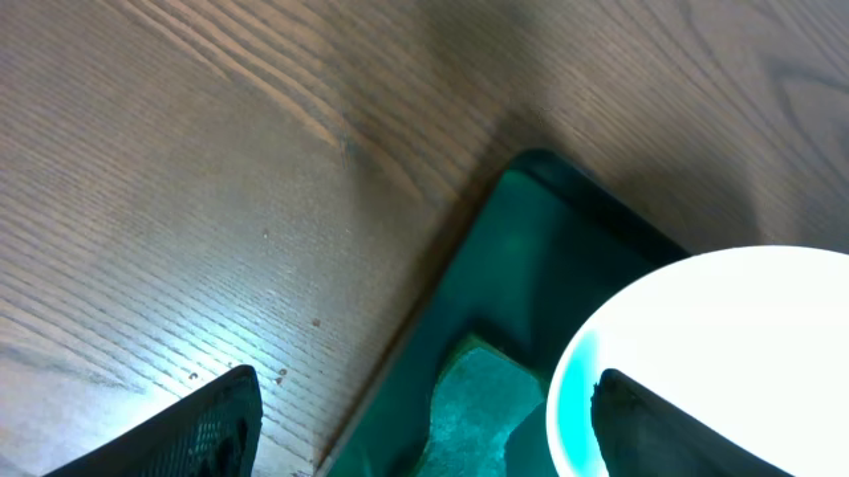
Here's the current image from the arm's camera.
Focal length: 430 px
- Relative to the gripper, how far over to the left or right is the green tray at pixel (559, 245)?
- Right: 9.5 centimetres.
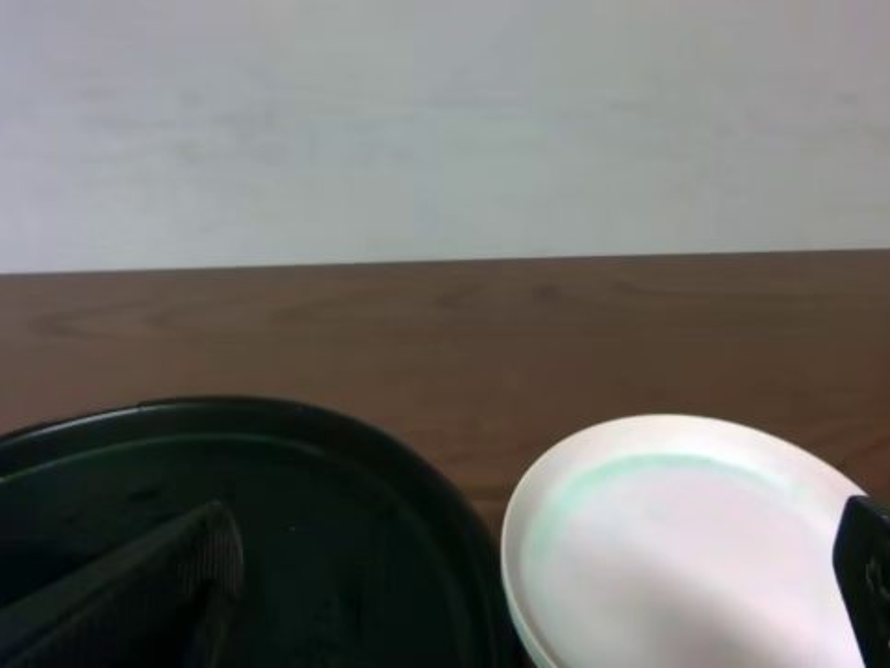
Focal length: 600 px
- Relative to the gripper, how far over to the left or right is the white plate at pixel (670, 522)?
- Right: 7.5 centimetres.
